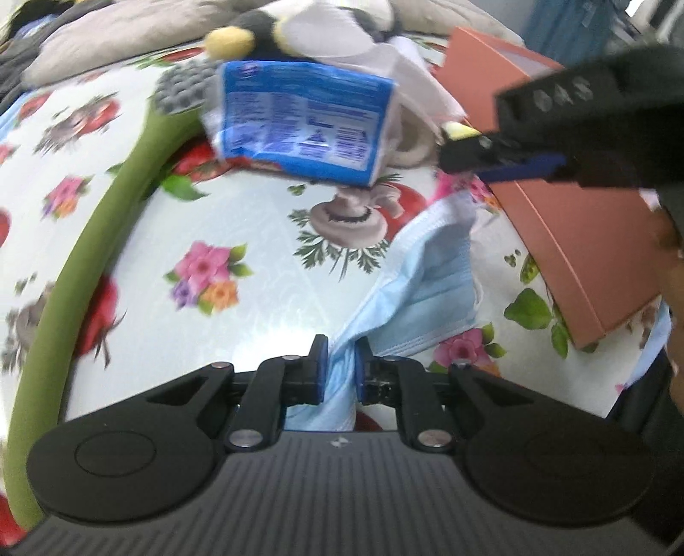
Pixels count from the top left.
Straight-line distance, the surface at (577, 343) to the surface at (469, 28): 79.2 centimeters.
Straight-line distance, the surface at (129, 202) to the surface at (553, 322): 34.4 centimeters.
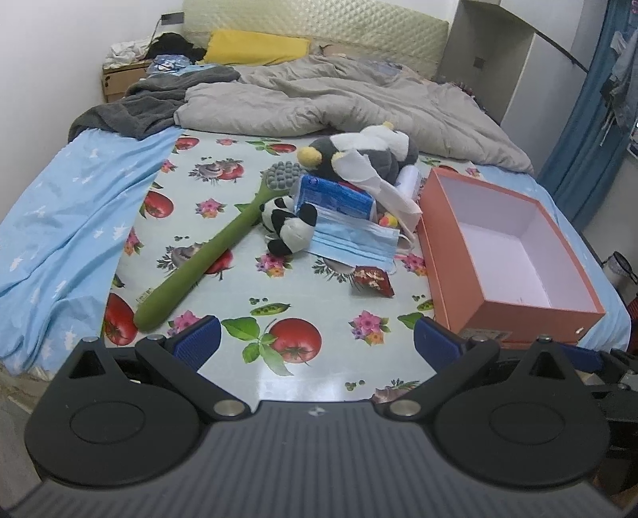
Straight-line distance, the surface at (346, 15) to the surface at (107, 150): 173.0 centimeters.
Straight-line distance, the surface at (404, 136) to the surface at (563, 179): 223.8 centimeters.
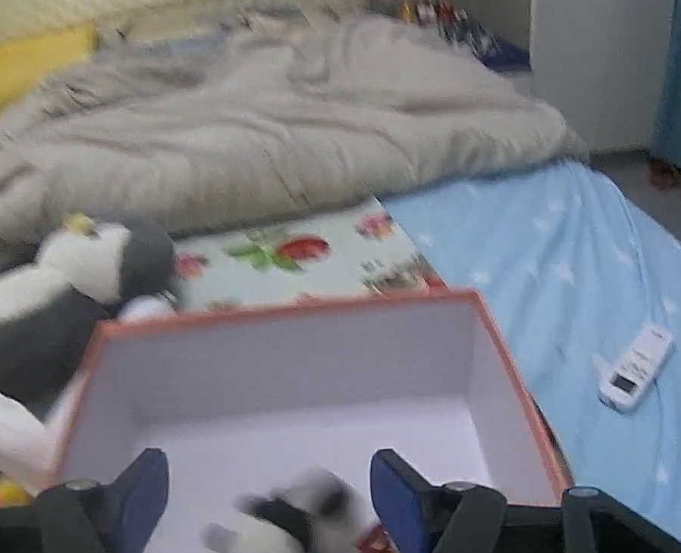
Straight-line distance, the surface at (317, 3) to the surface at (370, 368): 171.9 centimeters.
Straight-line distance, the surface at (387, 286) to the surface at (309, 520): 33.7 centimeters.
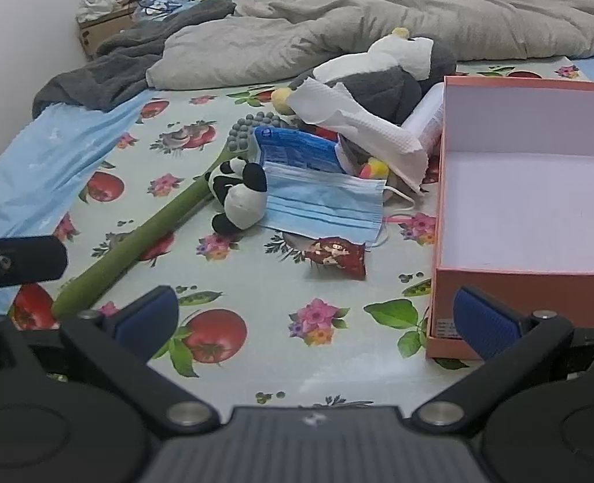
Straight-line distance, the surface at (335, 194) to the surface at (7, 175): 74.7 centimeters.
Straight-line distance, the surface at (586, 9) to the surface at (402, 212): 85.2 centimeters.
